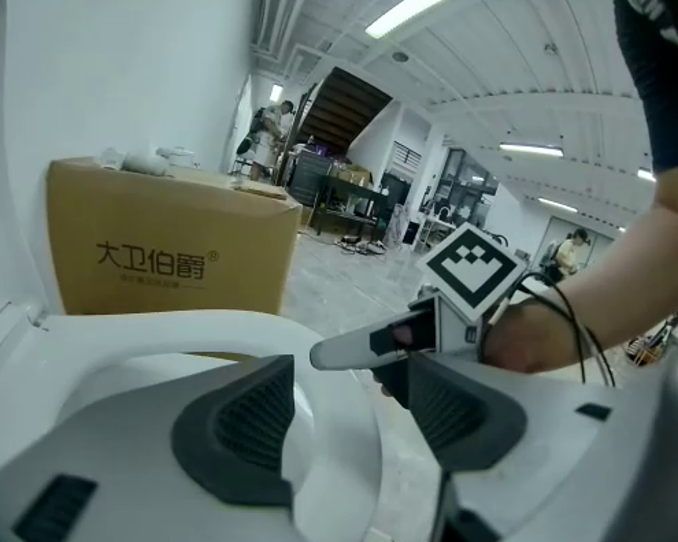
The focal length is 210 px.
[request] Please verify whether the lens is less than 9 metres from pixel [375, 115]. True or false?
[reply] True
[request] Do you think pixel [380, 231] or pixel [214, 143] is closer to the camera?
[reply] Pixel [214, 143]
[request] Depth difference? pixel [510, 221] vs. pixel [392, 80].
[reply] Approx. 1.68 metres
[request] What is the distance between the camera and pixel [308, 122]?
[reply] Approx. 3.72 metres
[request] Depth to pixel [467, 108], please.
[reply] Approx. 2.46 metres
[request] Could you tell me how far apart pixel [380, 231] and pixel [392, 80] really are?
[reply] Approx. 2.77 metres
